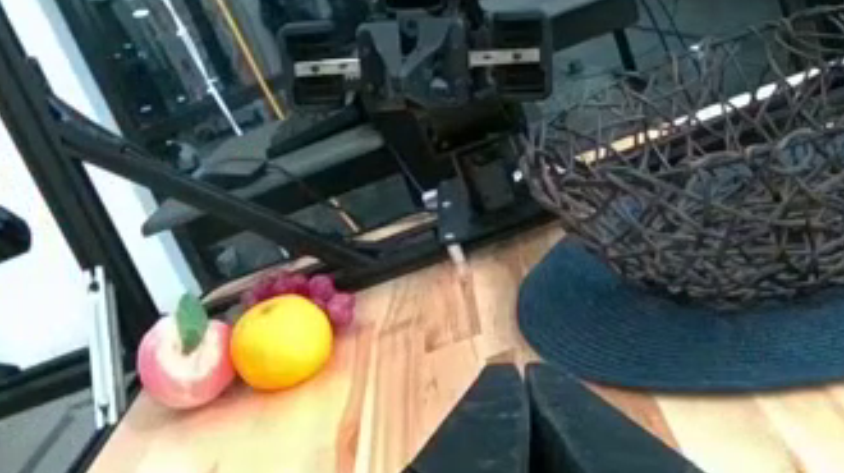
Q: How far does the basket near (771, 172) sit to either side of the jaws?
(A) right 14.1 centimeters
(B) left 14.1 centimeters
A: A
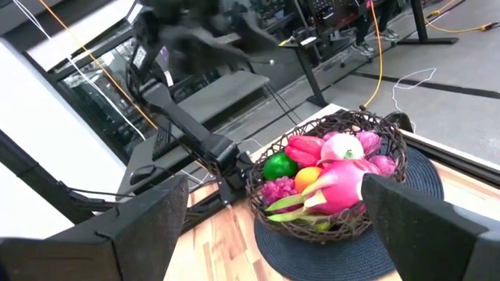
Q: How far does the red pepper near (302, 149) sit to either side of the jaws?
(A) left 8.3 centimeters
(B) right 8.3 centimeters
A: B
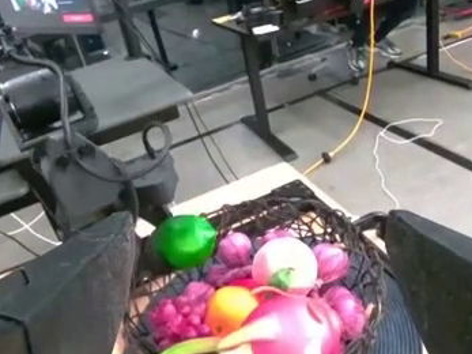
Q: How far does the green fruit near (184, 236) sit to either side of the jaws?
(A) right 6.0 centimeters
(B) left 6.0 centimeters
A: B
